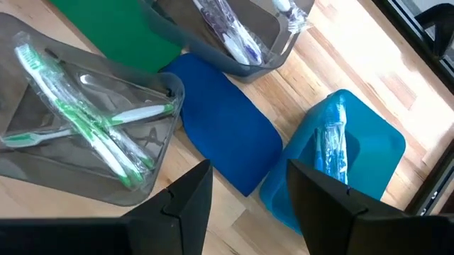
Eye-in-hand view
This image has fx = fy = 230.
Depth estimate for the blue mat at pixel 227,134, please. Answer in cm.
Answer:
roughly 32 cm
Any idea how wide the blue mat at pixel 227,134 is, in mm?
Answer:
roughly 101 mm
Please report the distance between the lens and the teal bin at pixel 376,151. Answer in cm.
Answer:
roughly 34 cm
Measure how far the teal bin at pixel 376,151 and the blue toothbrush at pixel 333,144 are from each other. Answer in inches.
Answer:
roughly 4 in
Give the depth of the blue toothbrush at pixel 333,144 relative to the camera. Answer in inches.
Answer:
roughly 12 in
